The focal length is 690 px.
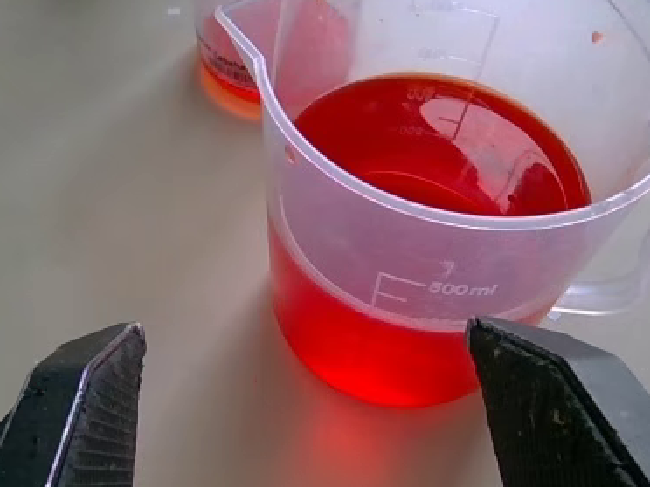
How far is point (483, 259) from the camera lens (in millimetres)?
139

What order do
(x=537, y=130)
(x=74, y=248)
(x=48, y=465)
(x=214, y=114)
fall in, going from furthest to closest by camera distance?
(x=214, y=114)
(x=74, y=248)
(x=537, y=130)
(x=48, y=465)

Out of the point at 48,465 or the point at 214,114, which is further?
the point at 214,114

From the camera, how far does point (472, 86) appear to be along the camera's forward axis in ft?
0.697

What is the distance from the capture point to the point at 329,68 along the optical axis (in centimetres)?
19.6

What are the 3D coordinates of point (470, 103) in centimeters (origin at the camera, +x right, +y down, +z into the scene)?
(4.2, -4.1, 21.2)

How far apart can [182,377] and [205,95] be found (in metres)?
0.124

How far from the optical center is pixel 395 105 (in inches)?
8.35

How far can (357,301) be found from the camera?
16.5 centimetres

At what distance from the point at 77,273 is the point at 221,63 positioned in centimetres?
9.8

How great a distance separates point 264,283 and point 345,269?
8.4 cm

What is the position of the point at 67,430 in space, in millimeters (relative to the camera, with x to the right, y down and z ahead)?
(-25, 19, 65)

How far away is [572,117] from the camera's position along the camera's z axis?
0.647 feet

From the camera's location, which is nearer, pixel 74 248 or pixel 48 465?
pixel 48 465

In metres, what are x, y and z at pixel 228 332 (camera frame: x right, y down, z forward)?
(-0.032, 0.030, 0.227)

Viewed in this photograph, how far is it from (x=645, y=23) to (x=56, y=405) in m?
0.155

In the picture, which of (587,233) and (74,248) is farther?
(74,248)

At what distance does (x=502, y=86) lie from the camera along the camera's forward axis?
21.0 centimetres

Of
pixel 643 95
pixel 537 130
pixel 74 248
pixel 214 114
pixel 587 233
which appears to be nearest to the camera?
pixel 587 233

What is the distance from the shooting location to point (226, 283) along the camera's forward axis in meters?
0.236

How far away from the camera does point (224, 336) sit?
0.740ft

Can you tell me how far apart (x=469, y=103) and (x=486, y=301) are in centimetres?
7.8
